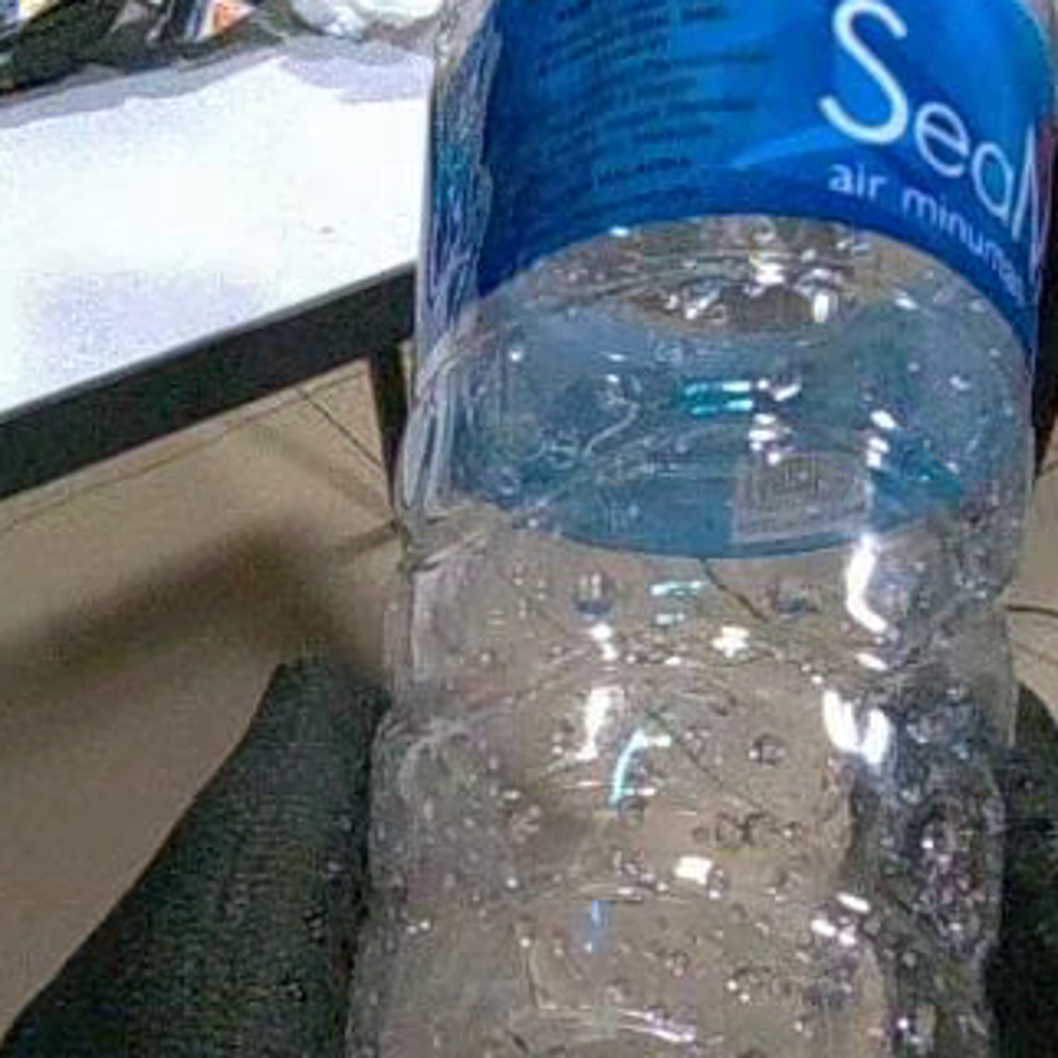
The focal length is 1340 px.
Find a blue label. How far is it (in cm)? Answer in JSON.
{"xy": [724, 47], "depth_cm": 8.1}
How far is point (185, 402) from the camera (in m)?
0.238
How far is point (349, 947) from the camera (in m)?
0.071
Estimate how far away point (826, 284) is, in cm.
7.9
